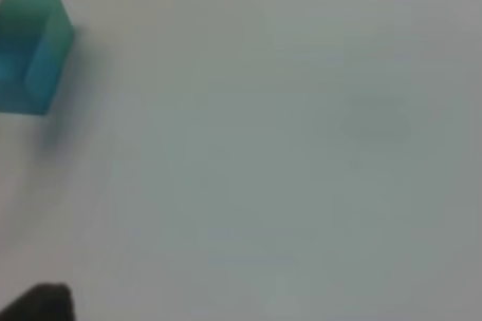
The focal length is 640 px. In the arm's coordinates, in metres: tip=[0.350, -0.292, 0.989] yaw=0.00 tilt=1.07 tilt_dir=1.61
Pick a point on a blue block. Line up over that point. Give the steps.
Blue block: pixel (16, 70)
Spot straight below the gripper: below the image
Gap right in the image ~ -0.173 m
Gap up in the image ~ 0.250 m
Image right, in the arm's axes = (cos(yaw), sin(yaw)) = (cos(0.00), sin(0.00)) = (1.000, 0.000)
Image up, in the arm's axes = (-sin(yaw), cos(yaw)) = (0.000, 1.000)
Move = gap right * image right + gap up * image up = -0.173 * (1.000, 0.000) + 0.250 * (0.000, 1.000) = (-0.173, 0.250) m
Goal = tip + move = (0.350, -0.292) + (-0.173, 0.250) = (0.177, -0.042) m
Distance to move = sqrt((-0.173)**2 + 0.250**2) = 0.304 m
Lined up already (within 0.02 m)? 0.304 >= 0.02, so no
